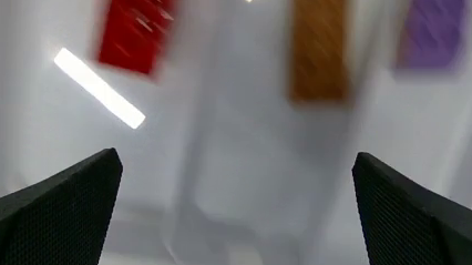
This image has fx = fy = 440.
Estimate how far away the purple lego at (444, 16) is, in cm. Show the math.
Physical size ≈ 2.8 cm
Endpoints: (409, 12), (466, 20)
Apparent size = √((466 − 409)² + (20 − 12)²) = 58 px
Depth = focal length × physical size / apparent size = 440 × 2.8 / 58 = 21.2 cm
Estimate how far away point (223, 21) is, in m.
0.223
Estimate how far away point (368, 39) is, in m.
0.231
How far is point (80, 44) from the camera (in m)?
0.222
